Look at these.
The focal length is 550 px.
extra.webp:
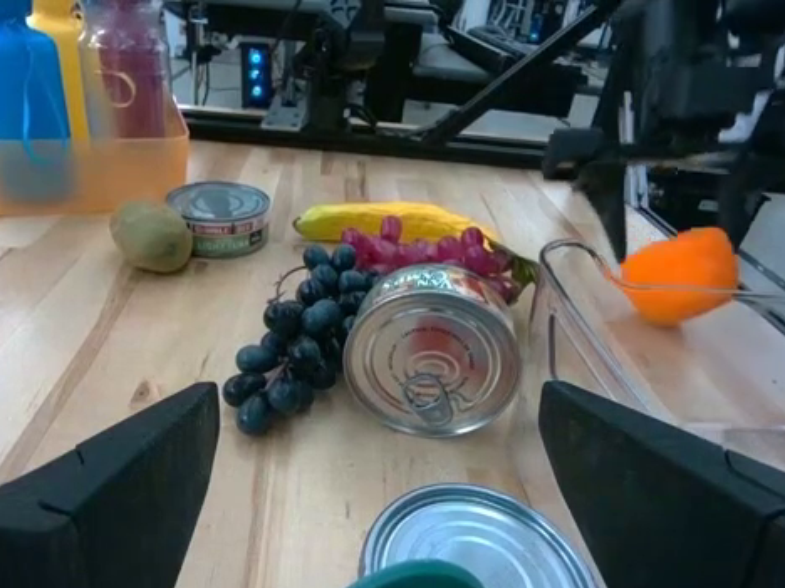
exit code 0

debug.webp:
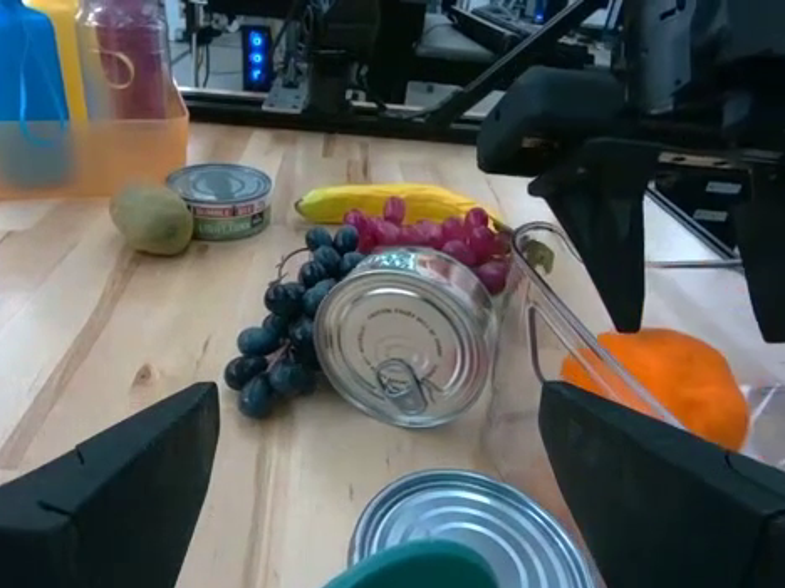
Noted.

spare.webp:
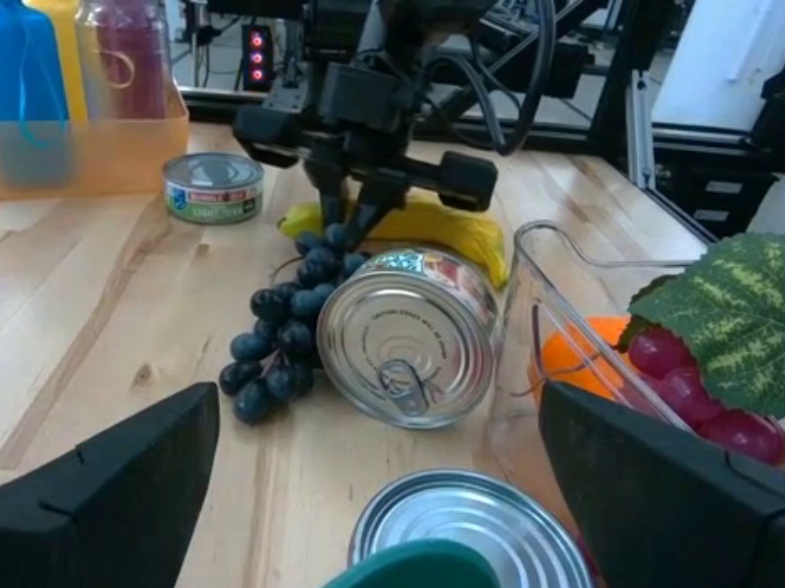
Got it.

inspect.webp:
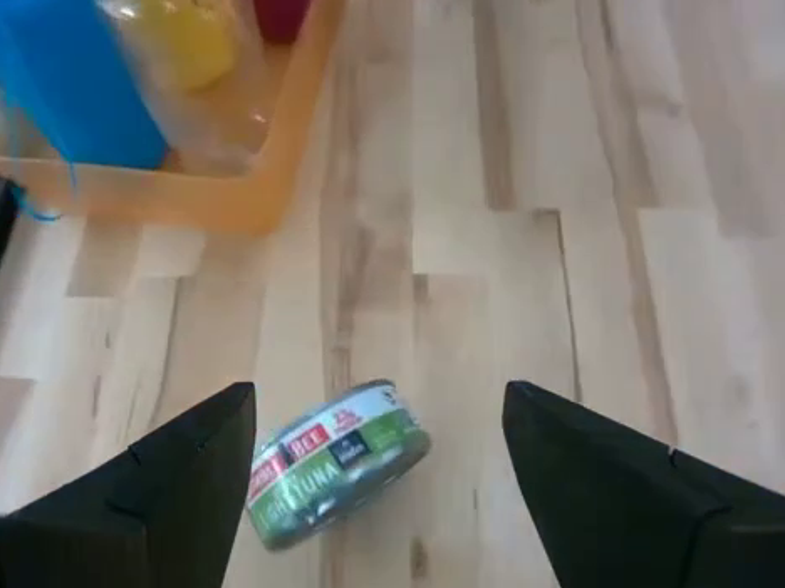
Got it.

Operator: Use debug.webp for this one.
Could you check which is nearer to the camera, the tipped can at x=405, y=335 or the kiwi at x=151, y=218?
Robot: The tipped can.
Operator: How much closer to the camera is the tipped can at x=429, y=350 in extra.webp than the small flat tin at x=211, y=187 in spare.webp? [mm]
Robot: 195 millimetres.
